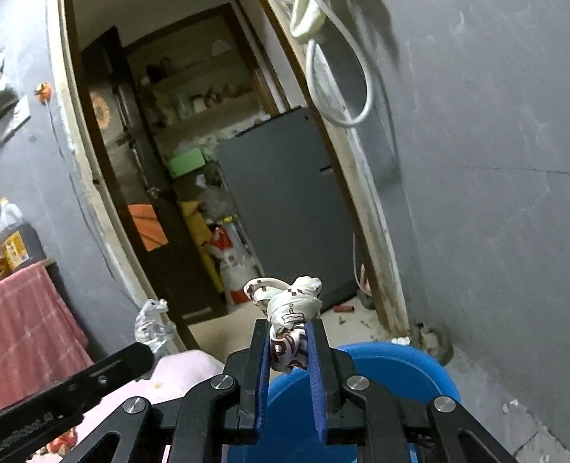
[INFO] the surface at column 206, row 263 minus the surface at column 334, row 231 depth: 0.504 metres
[INFO] the surface at column 163, row 23 minus the surface at column 274, row 259 depth: 0.445 metres
[INFO] the surface at column 159, row 256 minus the surface at column 400, row 380 depth: 1.231 metres
[INFO] 3D dist the surface at column 159, row 256 to the surface at column 206, row 263: 0.296 metres
[INFO] Euclidean distance the surface at column 443, row 187 to the surface at column 400, row 380: 0.465 metres
[INFO] the surface at column 443, row 187 depth value: 0.591 metres
